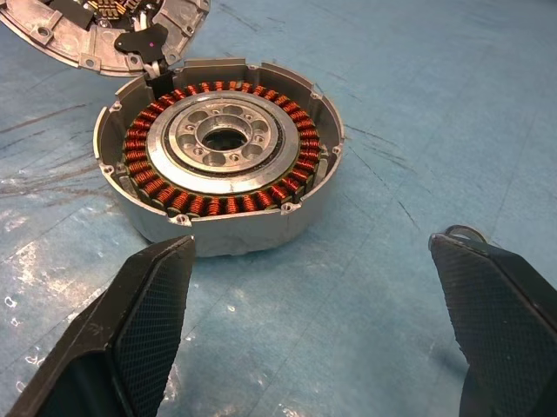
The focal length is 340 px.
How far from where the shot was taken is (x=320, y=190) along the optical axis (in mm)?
144

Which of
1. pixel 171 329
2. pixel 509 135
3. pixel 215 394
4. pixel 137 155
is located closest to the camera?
pixel 171 329

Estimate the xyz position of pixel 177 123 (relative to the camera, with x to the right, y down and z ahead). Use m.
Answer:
(-0.045, -0.040, 0.159)

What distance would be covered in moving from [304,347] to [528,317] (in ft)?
0.28

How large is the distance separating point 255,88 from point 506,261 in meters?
0.16

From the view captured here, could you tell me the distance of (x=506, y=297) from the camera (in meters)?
0.07

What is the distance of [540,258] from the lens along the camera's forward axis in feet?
0.55

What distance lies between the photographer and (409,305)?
0.15 metres

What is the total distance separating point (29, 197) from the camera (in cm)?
16.4

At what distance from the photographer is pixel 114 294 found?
67mm

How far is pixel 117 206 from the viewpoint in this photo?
0.17 m

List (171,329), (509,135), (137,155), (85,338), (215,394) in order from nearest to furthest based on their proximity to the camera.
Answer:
(85,338), (171,329), (215,394), (137,155), (509,135)

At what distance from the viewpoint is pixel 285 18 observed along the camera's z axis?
29.1 centimetres

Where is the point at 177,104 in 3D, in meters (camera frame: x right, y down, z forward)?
(-0.047, -0.051, 0.166)

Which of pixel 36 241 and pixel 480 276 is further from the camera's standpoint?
pixel 36 241

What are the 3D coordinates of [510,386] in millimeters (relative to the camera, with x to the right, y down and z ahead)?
(45, 34, 65)

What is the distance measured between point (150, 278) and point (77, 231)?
107 mm

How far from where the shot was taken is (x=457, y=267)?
0.290 ft

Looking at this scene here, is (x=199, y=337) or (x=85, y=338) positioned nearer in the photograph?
(x=85, y=338)

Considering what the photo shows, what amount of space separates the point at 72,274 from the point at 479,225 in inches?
7.68

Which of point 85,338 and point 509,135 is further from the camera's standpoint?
point 509,135

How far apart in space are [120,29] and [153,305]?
0.15 metres

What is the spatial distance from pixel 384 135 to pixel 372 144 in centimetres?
1.3
